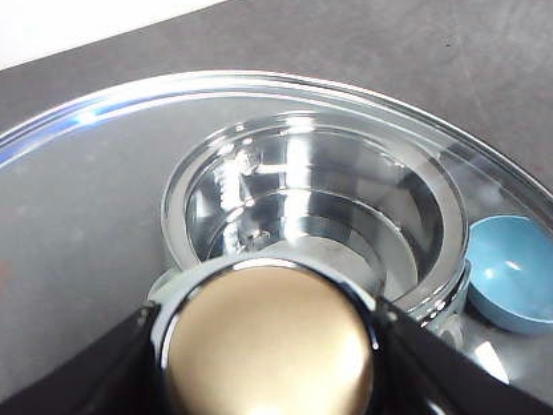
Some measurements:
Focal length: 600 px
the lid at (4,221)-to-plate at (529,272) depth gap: 349 mm
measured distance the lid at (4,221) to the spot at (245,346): 118 mm
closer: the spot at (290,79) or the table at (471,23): The spot at (290,79)
